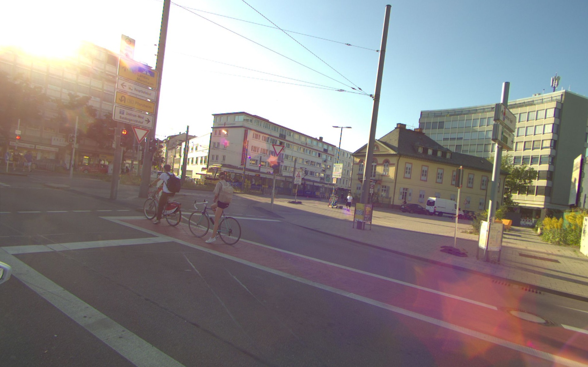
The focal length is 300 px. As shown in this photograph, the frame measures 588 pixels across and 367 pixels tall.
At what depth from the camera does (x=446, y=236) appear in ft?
51.9

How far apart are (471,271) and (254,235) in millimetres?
6369

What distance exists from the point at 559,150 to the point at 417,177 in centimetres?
3717

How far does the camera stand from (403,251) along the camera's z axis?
10071 mm

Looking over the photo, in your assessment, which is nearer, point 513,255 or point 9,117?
point 513,255

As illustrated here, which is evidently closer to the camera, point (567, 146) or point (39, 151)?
point (39, 151)

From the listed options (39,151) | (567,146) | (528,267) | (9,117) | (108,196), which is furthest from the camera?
(567,146)

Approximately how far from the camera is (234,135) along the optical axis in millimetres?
66347

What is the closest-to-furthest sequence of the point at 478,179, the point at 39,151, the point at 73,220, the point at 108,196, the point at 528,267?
the point at 73,220 → the point at 528,267 → the point at 108,196 → the point at 39,151 → the point at 478,179

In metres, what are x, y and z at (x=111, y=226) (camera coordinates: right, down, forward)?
(-4.78, 0.87, 7.83)

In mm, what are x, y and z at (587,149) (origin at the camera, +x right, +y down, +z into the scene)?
(65114, -9181, 67391)

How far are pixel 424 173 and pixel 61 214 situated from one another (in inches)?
2083

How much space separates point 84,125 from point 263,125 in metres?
35.3

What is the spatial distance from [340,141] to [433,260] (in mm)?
26481

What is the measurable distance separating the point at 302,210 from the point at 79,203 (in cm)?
1562

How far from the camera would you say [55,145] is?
4423cm

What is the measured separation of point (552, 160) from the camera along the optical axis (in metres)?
64.4

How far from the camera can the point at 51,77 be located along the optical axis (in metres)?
44.4

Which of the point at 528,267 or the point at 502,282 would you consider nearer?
the point at 502,282

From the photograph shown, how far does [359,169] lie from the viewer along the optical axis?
56858mm

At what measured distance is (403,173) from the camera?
51041 millimetres

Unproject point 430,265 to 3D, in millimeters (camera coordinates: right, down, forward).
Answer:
(3880, 2049, 8708)

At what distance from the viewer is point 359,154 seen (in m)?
56.7
